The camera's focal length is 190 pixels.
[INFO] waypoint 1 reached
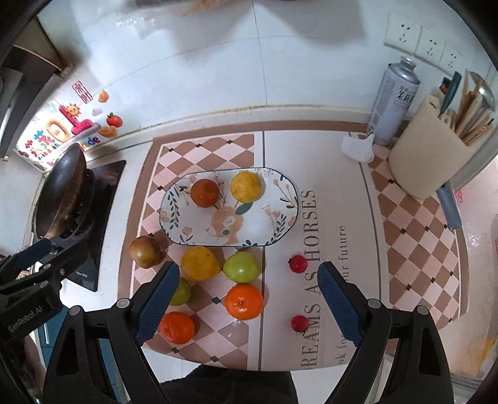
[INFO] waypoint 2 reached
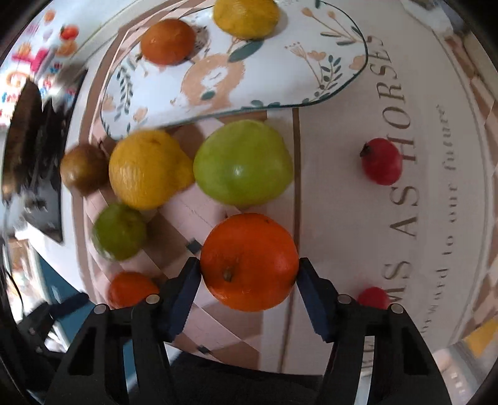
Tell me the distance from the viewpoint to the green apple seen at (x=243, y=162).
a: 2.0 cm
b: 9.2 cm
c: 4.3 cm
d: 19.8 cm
b
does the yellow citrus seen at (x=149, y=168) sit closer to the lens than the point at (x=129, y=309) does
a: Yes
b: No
b
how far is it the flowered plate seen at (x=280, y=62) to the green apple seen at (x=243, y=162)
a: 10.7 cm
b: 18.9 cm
a
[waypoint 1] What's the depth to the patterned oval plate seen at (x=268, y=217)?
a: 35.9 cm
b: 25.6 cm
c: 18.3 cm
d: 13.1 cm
a
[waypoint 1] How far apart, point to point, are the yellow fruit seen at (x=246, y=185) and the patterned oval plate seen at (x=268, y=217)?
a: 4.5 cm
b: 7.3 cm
b
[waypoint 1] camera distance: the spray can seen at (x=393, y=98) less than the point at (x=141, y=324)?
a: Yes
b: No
b
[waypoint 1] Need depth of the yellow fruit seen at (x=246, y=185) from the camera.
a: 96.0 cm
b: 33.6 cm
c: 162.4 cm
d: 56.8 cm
b
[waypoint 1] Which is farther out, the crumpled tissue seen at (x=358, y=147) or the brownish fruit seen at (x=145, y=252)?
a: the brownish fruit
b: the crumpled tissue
b
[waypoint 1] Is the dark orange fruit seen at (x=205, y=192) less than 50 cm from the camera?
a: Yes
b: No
a
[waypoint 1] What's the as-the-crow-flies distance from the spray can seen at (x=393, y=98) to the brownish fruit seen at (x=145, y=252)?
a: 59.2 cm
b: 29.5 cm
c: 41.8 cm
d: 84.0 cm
a
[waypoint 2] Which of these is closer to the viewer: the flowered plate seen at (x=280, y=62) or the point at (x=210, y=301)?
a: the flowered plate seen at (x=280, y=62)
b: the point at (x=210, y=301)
a
